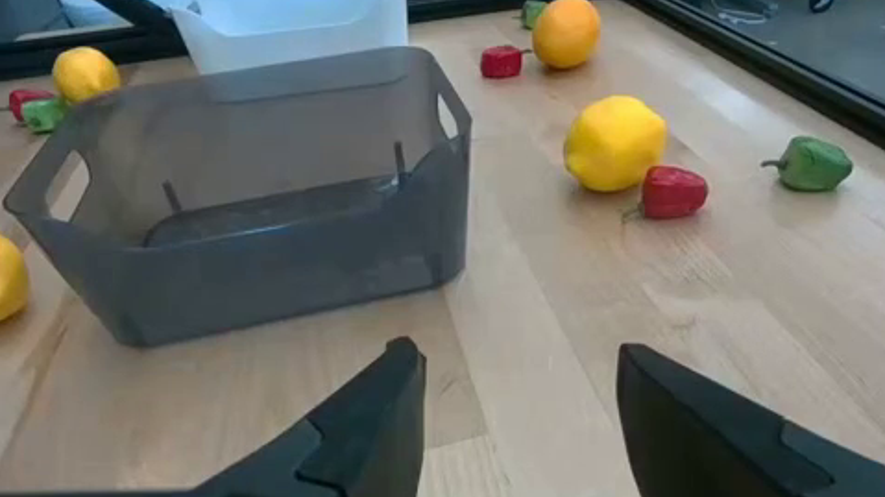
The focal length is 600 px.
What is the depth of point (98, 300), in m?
0.259
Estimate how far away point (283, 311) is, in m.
0.283
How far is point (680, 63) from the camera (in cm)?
52.6
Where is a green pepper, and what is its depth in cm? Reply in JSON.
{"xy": [813, 165], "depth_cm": 33.9}
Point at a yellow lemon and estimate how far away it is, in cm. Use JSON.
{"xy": [618, 130], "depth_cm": 33.4}
